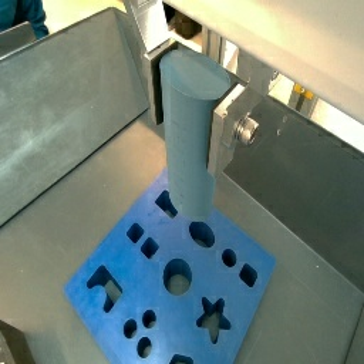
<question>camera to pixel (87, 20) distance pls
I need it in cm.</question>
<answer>52.5 cm</answer>
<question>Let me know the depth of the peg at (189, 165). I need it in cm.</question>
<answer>13.9 cm</answer>
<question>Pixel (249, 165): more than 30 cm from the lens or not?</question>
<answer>yes</answer>
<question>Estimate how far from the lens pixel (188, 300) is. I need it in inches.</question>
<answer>12.3 in</answer>
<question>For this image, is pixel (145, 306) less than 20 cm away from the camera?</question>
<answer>no</answer>
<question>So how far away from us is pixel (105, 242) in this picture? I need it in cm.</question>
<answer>35.6 cm</answer>
